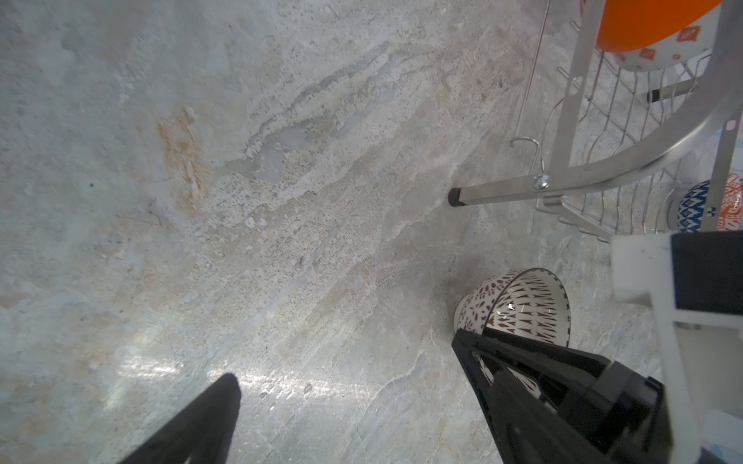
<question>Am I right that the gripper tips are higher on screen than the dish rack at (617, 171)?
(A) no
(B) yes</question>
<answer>(A) no</answer>
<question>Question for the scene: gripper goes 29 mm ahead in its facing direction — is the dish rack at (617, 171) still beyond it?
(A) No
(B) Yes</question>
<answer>(B) Yes</answer>
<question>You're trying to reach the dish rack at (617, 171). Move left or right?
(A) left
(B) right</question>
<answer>(B) right</answer>
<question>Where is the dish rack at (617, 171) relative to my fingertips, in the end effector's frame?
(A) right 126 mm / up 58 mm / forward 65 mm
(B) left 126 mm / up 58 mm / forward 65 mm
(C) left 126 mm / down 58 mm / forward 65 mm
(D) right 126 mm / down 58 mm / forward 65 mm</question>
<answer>(A) right 126 mm / up 58 mm / forward 65 mm</answer>
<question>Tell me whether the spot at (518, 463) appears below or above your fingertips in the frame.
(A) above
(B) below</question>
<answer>(B) below</answer>
